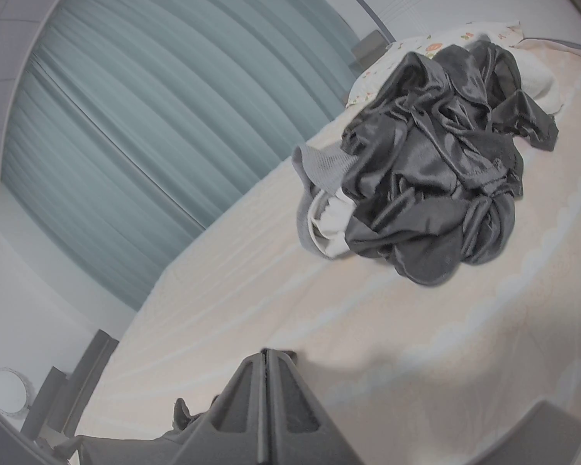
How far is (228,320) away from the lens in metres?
0.29

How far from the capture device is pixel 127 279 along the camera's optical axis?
67.37 inches

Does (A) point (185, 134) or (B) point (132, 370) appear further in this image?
(A) point (185, 134)

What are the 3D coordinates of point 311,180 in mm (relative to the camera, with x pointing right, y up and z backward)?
(27, 65, -249)

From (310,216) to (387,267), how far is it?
104mm

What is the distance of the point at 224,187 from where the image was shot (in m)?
1.39

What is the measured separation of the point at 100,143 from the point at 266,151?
4.387 feet

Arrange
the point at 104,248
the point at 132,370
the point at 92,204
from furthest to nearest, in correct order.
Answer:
1. the point at 104,248
2. the point at 92,204
3. the point at 132,370

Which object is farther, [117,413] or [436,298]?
[117,413]

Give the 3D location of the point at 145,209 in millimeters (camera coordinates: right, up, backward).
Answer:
(-1186, 212, -1393)

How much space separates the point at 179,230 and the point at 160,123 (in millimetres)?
854

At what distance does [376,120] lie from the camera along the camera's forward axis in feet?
0.59

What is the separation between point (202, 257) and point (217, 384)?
60.5 centimetres

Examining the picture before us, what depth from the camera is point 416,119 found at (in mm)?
167

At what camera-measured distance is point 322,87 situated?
3.824 feet

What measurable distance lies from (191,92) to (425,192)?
148.0 cm

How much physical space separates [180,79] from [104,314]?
2498 millimetres

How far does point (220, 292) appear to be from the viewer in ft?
1.28

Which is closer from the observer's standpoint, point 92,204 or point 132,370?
point 132,370

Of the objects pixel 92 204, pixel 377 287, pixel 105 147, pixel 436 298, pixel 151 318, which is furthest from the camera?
pixel 92 204

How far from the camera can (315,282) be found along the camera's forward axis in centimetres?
23.8

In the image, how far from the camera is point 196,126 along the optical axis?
1.18 meters

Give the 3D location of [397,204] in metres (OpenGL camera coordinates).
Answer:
(0.082, 0.022, -0.147)
